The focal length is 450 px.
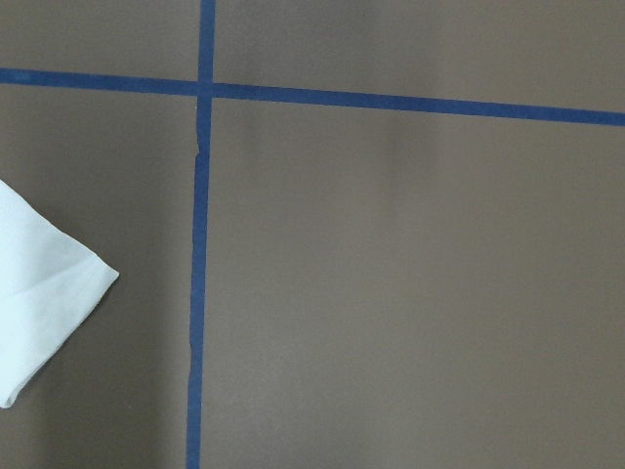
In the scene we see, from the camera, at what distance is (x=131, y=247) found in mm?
315

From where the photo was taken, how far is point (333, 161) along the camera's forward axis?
323 mm

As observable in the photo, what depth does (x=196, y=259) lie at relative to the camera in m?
0.32

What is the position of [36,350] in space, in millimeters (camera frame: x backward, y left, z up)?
(-308, 189, -80)

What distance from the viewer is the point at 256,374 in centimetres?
33.1

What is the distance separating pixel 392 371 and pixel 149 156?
0.23 meters

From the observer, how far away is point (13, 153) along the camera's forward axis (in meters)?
0.30

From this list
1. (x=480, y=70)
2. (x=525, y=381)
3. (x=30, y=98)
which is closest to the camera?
(x=30, y=98)

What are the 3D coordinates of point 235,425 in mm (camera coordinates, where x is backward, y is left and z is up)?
(-333, 57, -142)

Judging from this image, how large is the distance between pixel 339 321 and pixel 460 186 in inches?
5.30

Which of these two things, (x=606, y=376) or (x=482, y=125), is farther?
(x=606, y=376)

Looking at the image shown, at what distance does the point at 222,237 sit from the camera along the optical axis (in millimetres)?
320

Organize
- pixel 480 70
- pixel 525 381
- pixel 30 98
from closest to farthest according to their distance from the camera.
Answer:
1. pixel 30 98
2. pixel 480 70
3. pixel 525 381

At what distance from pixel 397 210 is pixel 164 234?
0.550ft

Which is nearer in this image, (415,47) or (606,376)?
(415,47)

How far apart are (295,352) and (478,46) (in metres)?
0.26

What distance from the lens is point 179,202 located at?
31.5 centimetres

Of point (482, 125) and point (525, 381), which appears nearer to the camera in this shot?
point (482, 125)

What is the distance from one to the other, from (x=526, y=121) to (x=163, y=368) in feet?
1.05

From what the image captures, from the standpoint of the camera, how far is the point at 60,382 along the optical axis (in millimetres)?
318

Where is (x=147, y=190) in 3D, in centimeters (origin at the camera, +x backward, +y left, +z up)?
(-31.2, 11.4, 3.0)

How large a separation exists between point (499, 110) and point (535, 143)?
37mm

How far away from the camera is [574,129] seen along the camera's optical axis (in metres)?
0.34
